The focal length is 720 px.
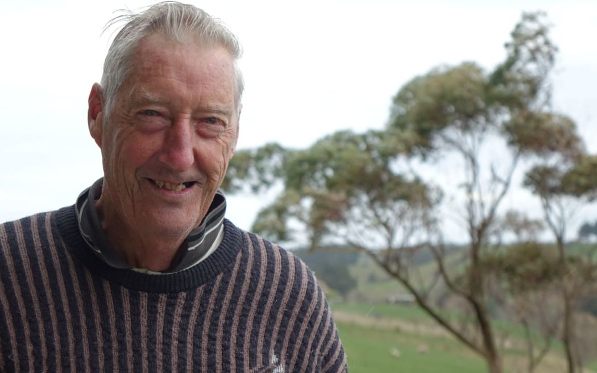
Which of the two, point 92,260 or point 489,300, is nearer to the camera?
point 92,260

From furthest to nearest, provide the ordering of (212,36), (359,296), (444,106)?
(444,106), (359,296), (212,36)

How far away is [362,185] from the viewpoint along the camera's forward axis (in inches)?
376

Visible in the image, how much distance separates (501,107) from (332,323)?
873 centimetres

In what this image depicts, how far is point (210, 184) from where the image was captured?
3.72 ft

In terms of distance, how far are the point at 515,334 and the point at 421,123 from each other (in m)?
3.45

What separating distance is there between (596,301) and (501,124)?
8.70 feet

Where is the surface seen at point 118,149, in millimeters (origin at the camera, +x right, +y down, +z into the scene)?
(-276, -57, 1104)

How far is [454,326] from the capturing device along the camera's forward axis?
10.6 metres

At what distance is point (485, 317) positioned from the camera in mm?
10109

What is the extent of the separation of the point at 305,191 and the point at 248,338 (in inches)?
308

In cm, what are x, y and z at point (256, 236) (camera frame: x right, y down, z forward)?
(-8, 10, 140)

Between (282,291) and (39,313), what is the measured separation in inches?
16.9

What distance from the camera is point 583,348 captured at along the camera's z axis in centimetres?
970

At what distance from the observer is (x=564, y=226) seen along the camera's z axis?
30.6ft

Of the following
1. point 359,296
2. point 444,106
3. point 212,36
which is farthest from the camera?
point 444,106

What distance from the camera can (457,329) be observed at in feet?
34.7

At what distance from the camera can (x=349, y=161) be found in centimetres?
938

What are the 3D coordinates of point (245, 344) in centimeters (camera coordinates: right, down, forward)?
(-9, 28, 127)

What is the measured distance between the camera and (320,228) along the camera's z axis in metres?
9.12

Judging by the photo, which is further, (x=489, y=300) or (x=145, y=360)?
(x=489, y=300)

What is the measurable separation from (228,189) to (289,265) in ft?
25.8
